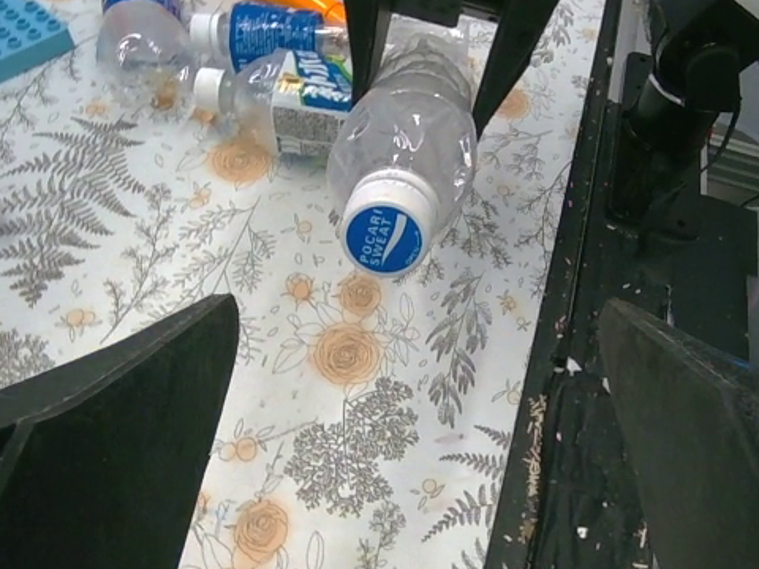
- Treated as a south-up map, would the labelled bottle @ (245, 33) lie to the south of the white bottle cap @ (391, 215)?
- Yes
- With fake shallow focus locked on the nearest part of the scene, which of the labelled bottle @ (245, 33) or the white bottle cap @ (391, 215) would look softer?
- The labelled bottle
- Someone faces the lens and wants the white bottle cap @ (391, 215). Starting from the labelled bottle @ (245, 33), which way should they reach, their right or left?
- Left
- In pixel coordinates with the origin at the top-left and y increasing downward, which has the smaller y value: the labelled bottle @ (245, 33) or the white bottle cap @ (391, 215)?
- The labelled bottle
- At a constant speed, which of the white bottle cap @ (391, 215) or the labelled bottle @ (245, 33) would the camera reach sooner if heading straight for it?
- The white bottle cap
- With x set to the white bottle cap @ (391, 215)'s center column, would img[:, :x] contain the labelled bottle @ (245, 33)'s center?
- Yes
